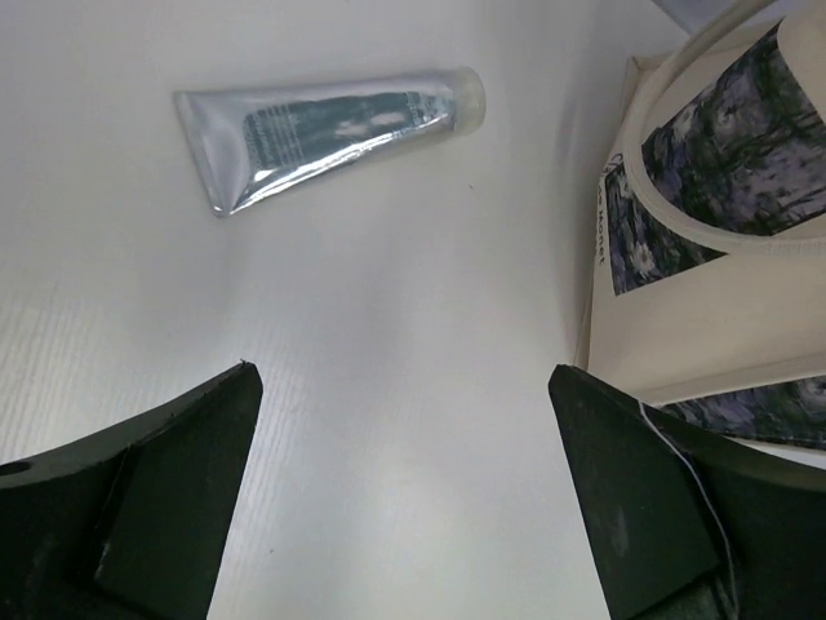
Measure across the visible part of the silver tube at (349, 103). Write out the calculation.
Actual size ~ 17.6 cm
Edge pixels: (194, 156), (444, 71)
Size in the image = sqrt((444 - 194)**2 + (156 - 71)**2) = 264 px
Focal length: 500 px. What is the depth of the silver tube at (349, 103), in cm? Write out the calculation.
Distance = focal length * actual size / size in the image = 500 * 17.6 / 264 = 33.3 cm
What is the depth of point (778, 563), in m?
0.061
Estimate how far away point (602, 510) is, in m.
0.114
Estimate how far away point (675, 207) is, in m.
0.326
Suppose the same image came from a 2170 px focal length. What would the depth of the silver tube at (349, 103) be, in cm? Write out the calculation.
Distance = focal length * actual size / size in the image = 2170 * 17.6 / 264 = 144.7 cm
